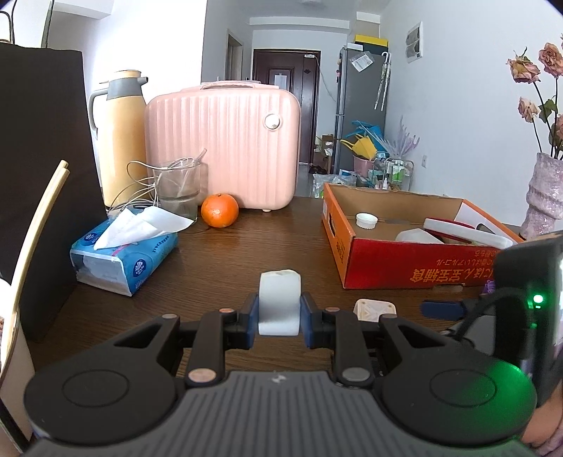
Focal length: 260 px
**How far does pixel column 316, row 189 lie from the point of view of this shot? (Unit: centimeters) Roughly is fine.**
275 cm

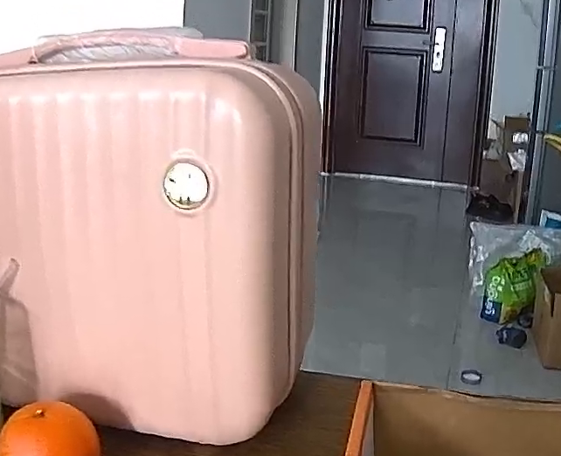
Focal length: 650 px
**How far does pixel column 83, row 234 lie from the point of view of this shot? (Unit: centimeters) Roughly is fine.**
37 cm

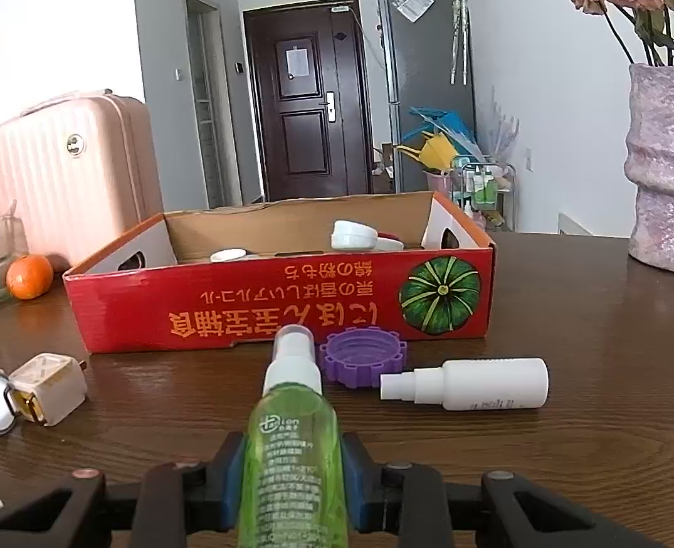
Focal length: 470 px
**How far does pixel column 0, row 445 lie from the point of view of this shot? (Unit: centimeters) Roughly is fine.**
23 cm

